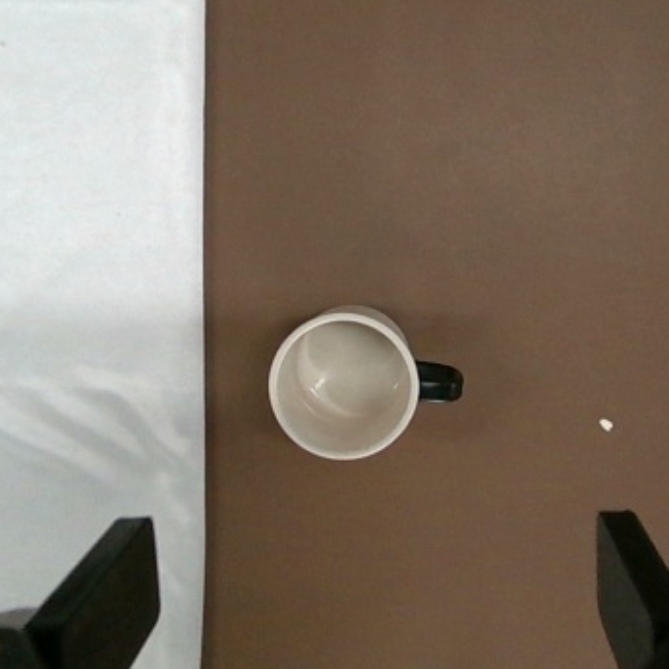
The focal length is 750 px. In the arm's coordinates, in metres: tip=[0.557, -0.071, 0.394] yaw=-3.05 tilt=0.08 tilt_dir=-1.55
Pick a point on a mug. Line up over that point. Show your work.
Mug: pixel (349, 385)
Where the gripper would land: (405, 315)
Offset right in the image: about -0.043 m
Offset up in the image: about -0.050 m
Image right, in the arm's axes = (cos(yaw), sin(yaw)) = (cos(-3.05), sin(-3.05)) = (-0.996, -0.091)
Image up, in the arm's axes = (-sin(yaw), cos(yaw)) = (0.091, -0.996)
Move = offset right * image right + offset up * image up = -0.043 * (-0.996, -0.091) + (-0.050) * (0.091, -0.996) = (0.038, 0.054) m
Target = tip + move = (0.557, -0.071) + (0.038, 0.054) = (0.595, -0.017) m
Distance to move = sqrt(0.038^2 + 0.054^2) = 0.066 m
Lined up before the move (within 0.02 m)? 0.066 >= 0.02, so no
